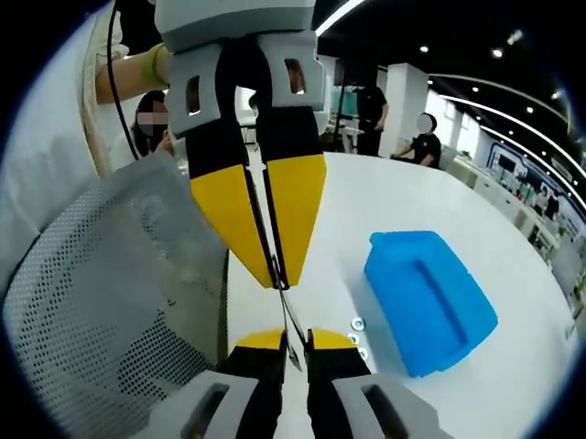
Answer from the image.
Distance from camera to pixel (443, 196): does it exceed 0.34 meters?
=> Yes
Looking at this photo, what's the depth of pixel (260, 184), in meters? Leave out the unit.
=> 0.429
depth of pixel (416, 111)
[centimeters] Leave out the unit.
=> 266.5
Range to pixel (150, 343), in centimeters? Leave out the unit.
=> 11.4
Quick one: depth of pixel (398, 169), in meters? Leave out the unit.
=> 0.677
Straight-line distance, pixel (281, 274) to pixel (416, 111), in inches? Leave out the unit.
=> 168.0
